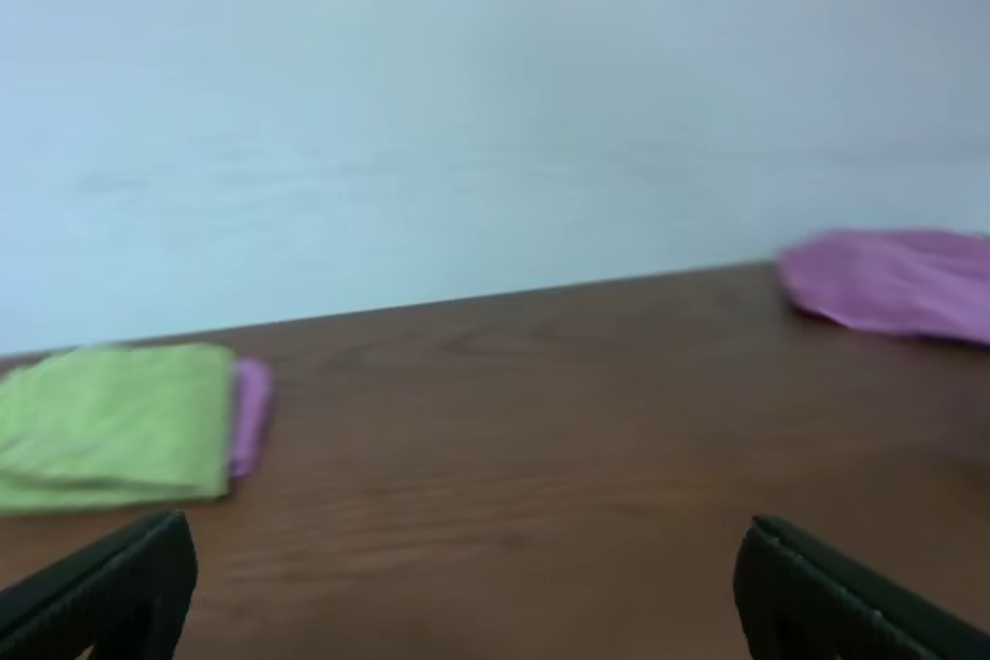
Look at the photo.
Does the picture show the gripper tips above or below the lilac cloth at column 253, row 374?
In the picture, the gripper tips are below the lilac cloth at column 253, row 374.
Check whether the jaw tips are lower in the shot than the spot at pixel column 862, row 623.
No.
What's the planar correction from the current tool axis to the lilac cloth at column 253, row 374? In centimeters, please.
You'd move 16.9cm left and 17.6cm down.
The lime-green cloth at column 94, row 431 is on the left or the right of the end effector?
My answer: left.
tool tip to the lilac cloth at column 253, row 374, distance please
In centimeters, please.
Roughly 42.9cm.
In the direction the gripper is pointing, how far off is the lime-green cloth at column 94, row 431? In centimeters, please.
Approx. 23.3cm.
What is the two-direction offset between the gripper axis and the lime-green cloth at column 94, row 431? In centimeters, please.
Shift 22.8cm left and 14.7cm down.
